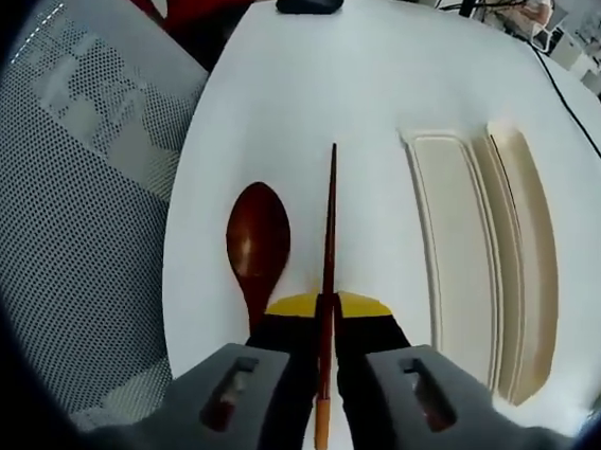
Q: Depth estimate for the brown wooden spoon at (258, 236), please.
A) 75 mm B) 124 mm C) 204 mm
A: B) 124 mm
